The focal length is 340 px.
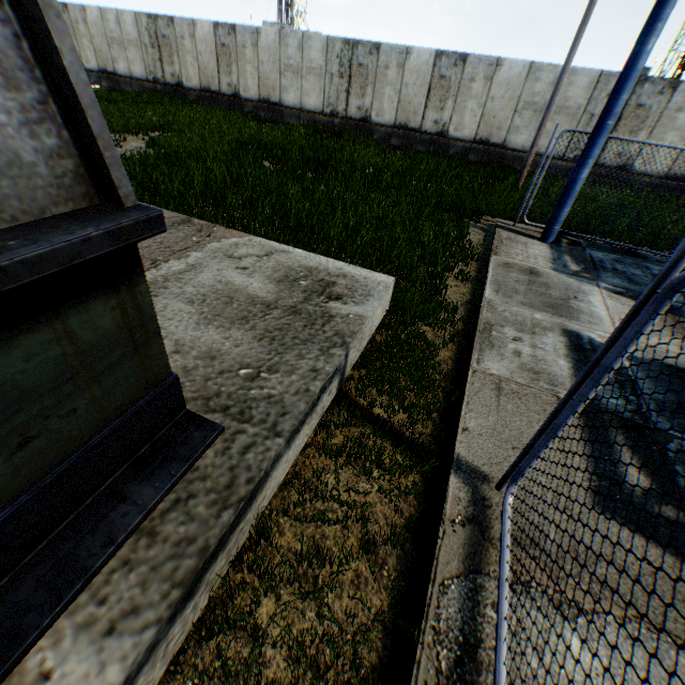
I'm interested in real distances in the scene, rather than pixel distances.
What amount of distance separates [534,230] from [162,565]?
9796mm

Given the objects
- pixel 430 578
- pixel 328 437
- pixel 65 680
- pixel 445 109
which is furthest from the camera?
pixel 445 109

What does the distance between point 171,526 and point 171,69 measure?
960 inches

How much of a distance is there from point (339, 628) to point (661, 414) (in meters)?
4.14

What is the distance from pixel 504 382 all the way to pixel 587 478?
1.22 metres

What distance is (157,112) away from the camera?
1506 cm

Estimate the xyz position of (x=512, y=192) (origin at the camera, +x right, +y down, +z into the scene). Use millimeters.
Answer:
(5189, -4600, 10477)

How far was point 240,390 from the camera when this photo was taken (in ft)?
9.18

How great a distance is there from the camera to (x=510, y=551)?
2299 mm

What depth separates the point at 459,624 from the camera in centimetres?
216

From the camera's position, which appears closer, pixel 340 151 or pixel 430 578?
pixel 430 578

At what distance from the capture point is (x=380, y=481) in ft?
10.0

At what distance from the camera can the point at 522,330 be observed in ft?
16.2

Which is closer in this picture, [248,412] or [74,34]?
[248,412]

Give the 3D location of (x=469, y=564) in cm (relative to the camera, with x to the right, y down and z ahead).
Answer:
(90, 158, 244)

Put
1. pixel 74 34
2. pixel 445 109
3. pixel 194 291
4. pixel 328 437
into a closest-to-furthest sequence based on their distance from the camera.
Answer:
pixel 328 437 < pixel 194 291 < pixel 445 109 < pixel 74 34

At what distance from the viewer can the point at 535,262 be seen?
6980 millimetres

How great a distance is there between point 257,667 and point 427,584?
45.8 inches

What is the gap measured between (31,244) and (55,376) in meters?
0.69

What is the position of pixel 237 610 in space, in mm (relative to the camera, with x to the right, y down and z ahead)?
(-687, 1746, 2230)

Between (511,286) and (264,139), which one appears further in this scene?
(264,139)

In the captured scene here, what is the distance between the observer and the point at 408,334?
465 cm

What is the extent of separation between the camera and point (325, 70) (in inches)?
621
